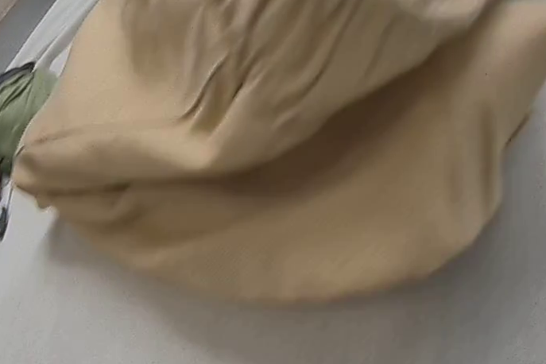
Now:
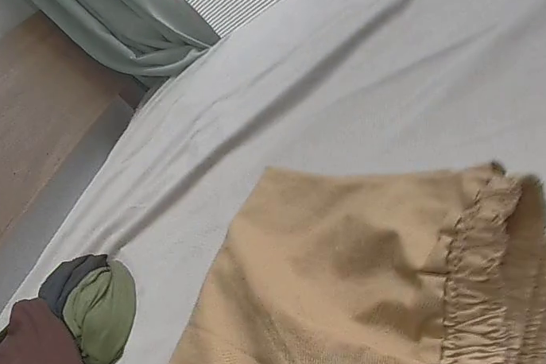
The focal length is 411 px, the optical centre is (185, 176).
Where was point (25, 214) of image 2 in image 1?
out of view
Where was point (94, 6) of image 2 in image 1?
out of view
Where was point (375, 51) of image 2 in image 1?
out of view
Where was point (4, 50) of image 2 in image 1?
out of view
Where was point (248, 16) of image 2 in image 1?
out of view
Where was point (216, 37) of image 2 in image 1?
out of view
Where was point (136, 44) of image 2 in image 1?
out of view
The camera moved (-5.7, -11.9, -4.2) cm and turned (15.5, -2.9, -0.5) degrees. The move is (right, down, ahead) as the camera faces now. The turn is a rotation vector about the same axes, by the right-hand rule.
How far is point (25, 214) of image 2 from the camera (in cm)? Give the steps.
Same point in image 1: out of view, so can't triangulate
Depth ≈ 102.4 cm
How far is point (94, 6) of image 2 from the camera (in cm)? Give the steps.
Same point in image 1: out of view, so can't triangulate
Depth ≈ 120.6 cm
